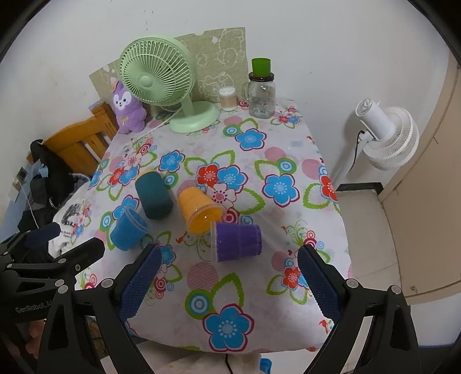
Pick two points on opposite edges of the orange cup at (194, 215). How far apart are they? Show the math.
True size ≈ 6.5 cm
Opposite edges: (186, 226), (208, 197)
Apparent size = √((208 - 186)² + (226 - 197)²) = 36 px
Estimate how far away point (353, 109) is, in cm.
56.7
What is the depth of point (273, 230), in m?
0.325
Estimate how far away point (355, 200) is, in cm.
109.7
